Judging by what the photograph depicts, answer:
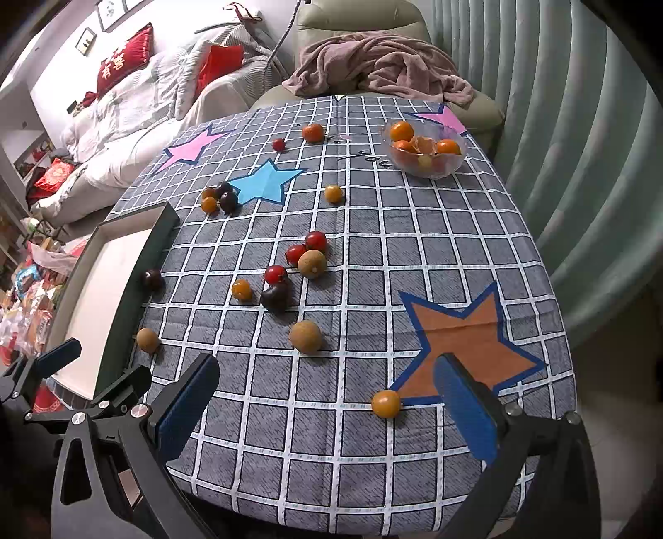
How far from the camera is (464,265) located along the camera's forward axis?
0.231 m

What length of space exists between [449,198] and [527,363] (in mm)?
217

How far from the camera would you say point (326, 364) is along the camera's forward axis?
19.8 cm

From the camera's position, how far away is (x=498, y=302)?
203 mm

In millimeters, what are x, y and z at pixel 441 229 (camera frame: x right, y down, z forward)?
(129, -60, 259)

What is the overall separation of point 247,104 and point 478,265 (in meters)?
1.021

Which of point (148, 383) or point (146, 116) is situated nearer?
point (148, 383)

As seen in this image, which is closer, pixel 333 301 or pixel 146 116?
pixel 333 301

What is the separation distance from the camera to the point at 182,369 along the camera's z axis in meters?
0.208

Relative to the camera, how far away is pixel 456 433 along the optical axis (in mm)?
152

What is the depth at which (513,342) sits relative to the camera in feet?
0.595

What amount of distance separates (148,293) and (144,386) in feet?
0.604

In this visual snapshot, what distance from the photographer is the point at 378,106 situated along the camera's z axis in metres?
0.475

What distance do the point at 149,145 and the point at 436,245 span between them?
139.9 cm

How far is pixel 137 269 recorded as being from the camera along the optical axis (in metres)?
0.249

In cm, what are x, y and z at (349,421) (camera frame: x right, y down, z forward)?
(1.8, 10.3, 17.0)

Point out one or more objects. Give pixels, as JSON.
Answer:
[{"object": "green curtain", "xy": [580, 125]}, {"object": "pink blanket", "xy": [381, 66]}]
